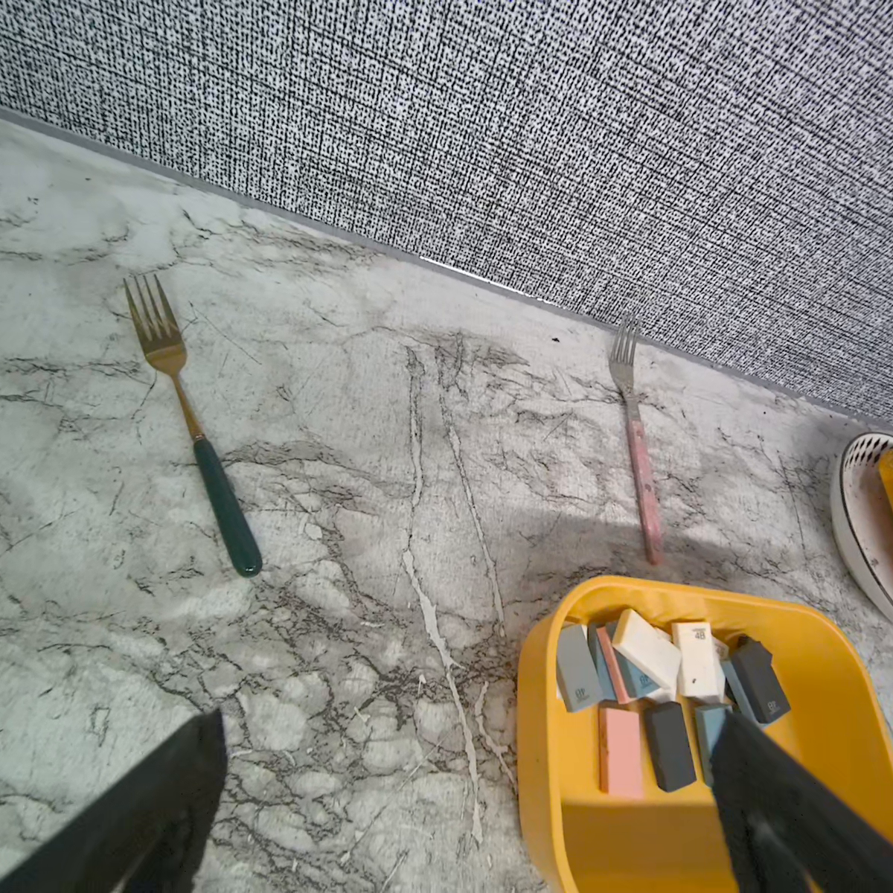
do i go right to grab the green-handled fork at (161, 342)?
A) No B) Yes
Answer:
A
Is the green-handled fork at (161, 342) beyond where the jaws end up after a 110 millimeters advance along their pointing direction?
A) No B) Yes
Answer:
B
How far to go forward till I'm level with the dark grey eraser at (578, 680)?
A) 149 millimeters B) 283 millimeters
Answer:
A
Is the dark grey eraser at (578, 680) further left than the gripper is?
A) Yes B) No
Answer:
B
so is the pink-handled fork at (623, 351) left of the tool tip or what
A) Yes B) No
Answer:
B
